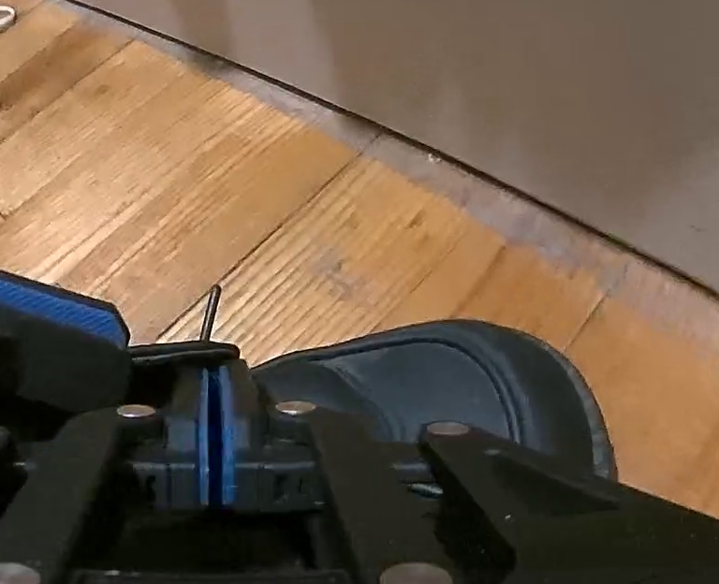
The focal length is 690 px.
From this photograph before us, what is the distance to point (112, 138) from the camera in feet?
1.255

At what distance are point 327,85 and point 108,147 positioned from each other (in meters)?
0.134

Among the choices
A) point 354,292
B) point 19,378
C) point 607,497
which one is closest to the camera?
point 607,497

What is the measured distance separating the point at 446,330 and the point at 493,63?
12.1 centimetres

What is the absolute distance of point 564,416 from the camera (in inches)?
7.25

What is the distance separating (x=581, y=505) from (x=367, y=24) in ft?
0.840

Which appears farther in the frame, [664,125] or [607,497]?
[664,125]

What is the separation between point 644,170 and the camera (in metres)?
0.246

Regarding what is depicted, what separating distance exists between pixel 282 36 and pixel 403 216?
0.381ft

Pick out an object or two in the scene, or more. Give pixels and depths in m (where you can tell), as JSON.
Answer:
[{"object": "thin black lace", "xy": [178, 350]}, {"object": "shoe", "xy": [449, 378], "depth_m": 0.186}]

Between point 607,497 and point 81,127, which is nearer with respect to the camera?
point 607,497

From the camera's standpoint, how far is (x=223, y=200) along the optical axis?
33.8cm

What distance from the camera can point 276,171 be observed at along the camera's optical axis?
344 millimetres

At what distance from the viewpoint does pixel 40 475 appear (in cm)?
7.6

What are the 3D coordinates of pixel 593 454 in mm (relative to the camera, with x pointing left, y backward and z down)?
(-67, -185, 46)

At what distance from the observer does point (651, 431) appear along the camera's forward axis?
0.242 meters

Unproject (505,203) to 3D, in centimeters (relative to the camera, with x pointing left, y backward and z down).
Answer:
(-6.7, -31.0, -3.8)

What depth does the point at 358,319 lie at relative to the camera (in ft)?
0.949
